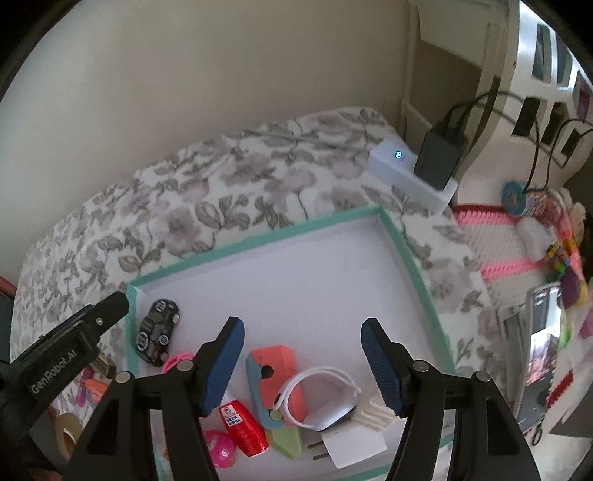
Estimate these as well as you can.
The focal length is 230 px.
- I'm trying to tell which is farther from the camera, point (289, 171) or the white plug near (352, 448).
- Point (289, 171)
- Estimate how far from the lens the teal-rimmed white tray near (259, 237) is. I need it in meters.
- 0.210 m
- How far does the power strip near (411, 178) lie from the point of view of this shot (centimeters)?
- 22.9 cm
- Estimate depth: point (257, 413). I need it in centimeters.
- 15.2 cm
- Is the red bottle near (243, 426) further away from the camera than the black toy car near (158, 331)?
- No
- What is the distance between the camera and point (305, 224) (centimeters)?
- 21.2 cm
